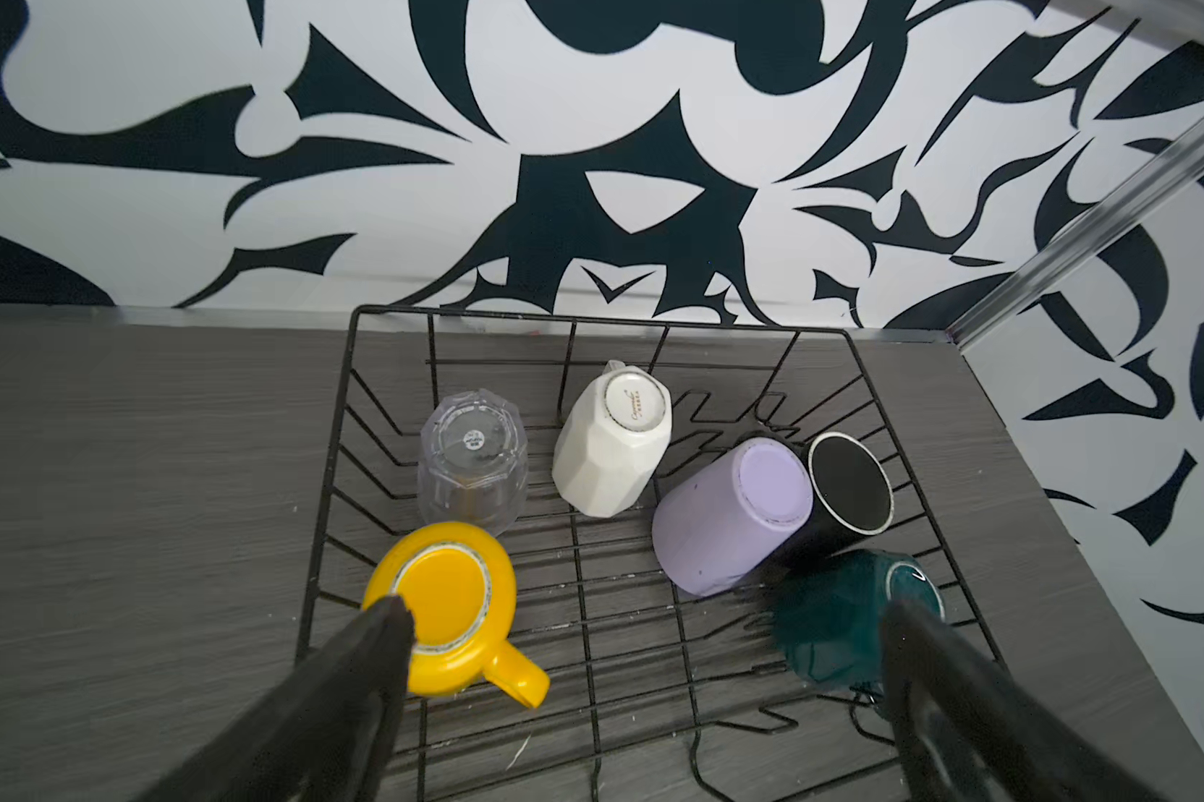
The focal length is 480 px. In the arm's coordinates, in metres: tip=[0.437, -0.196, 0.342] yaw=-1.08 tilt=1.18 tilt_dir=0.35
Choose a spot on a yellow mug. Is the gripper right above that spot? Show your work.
Yellow mug: pixel (446, 568)
Where the gripper would land: (495, 731)
Error right in the image ≈ -0.048 m
Error up in the image ≈ 0.059 m
Image right, in the arm's axes = (cos(yaw), sin(yaw)) = (cos(-1.08), sin(-1.08)) = (0.471, -0.882)
Image up, in the arm's axes = (-sin(yaw), cos(yaw)) = (0.882, 0.471)
Move = error right * image right + error up * image up = -0.048 * (0.471, -0.882) + 0.059 * (0.882, 0.471) = (0.029, 0.070) m
Goal = tip + move = (0.437, -0.196) + (0.029, 0.070) = (0.466, -0.126) m
Distance to move = sqrt(0.029^2 + 0.070^2) = 0.076 m
Lined up (within 0.02 m)? 0.076 >= 0.02, so no
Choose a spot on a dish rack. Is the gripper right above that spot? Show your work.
Dish rack: pixel (677, 713)
Where the gripper would land: (495, 731)
Error right in the image ≈ 0.135 m
Error up in the image ≈ 0.012 m
Image right, in the arm's axes = (cos(yaw), sin(yaw)) = (cos(-1.08), sin(-1.08)) = (0.471, -0.882)
Image up, in the arm's axes = (-sin(yaw), cos(yaw)) = (0.882, 0.471)
Move = error right * image right + error up * image up = 0.135 * (0.471, -0.882) + 0.012 * (0.882, 0.471) = (0.074, -0.113) m
Goal = tip + move = (0.437, -0.196) + (0.074, -0.113) = (0.511, -0.309) m
Distance to move = sqrt(0.074^2 + (-0.113)^2) = 0.135 m
Lined up (within 0.02 m)? 0.135 >= 0.02, so no
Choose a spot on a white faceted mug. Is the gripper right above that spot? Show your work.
White faceted mug: pixel (610, 448)
Where the gripper would land: (495, 731)
Error right in the image ≈ 0.040 m
Error up in the image ≈ 0.138 m
Image right, in the arm's axes = (cos(yaw), sin(yaw)) = (cos(-1.08), sin(-1.08)) = (0.471, -0.882)
Image up, in the arm's axes = (-sin(yaw), cos(yaw)) = (0.882, 0.471)
Move = error right * image right + error up * image up = 0.040 * (0.471, -0.882) + 0.138 * (0.882, 0.471) = (0.141, 0.030) m
Goal = tip + move = (0.437, -0.196) + (0.141, 0.030) = (0.578, -0.166) m
Distance to move = sqrt(0.141^2 + 0.030^2) = 0.144 m
Lined up (within 0.02 m)? 0.144 >= 0.02, so no
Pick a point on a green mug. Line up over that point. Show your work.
Green mug: pixel (827, 613)
Where the gripper would land: (495, 731)
Error right in the image ≈ 0.213 m
Error up in the image ≈ 0.062 m
Image right, in the arm's axes = (cos(yaw), sin(yaw)) = (cos(-1.08), sin(-1.08)) = (0.471, -0.882)
Image up, in the arm's axes = (-sin(yaw), cos(yaw)) = (0.882, 0.471)
Move = error right * image right + error up * image up = 0.213 * (0.471, -0.882) + 0.062 * (0.882, 0.471) = (0.155, -0.159) m
Goal = tip + move = (0.437, -0.196) + (0.155, -0.159) = (0.592, -0.355) m
Distance to move = sqrt(0.155^2 + (-0.159)^2) = 0.222 m
Lined up to begin with (within 0.02 m)? 0.222 >= 0.02, so no
